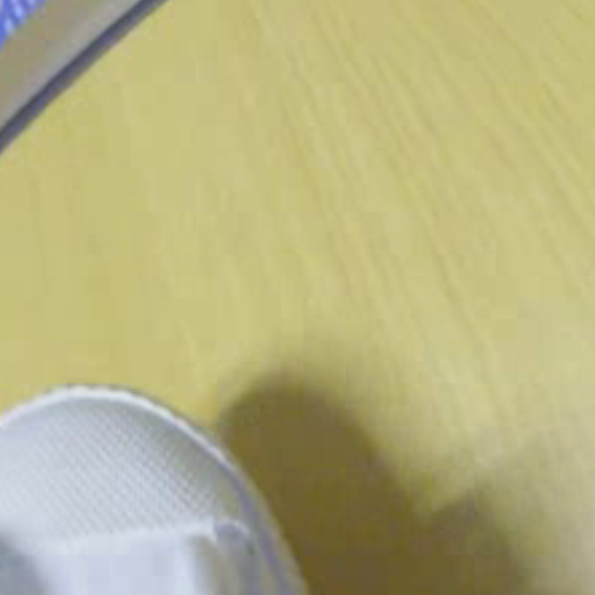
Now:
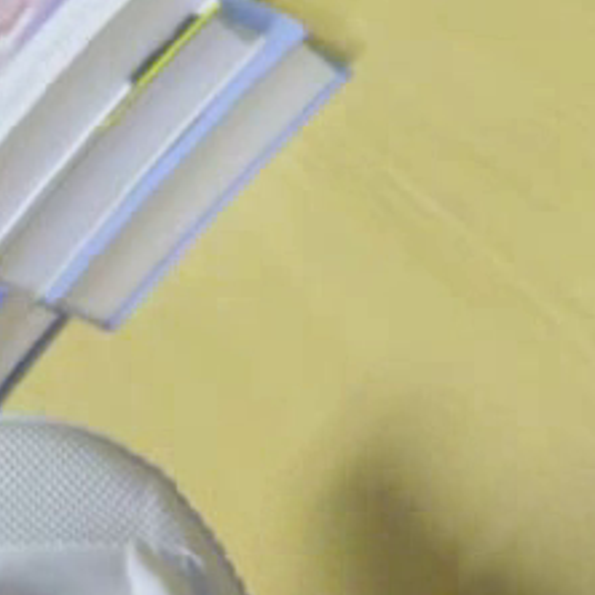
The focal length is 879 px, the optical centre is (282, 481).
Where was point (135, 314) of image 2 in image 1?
out of view
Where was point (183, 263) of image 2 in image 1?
out of view
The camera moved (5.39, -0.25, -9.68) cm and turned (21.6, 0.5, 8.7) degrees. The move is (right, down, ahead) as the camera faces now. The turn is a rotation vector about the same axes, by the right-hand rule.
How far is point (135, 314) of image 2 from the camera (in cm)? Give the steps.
Same point in image 1: out of view, so can't triangulate
Depth ≈ 38.0 cm
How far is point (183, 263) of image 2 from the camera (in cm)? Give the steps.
Same point in image 1: out of view, so can't triangulate
Depth ≈ 36.9 cm
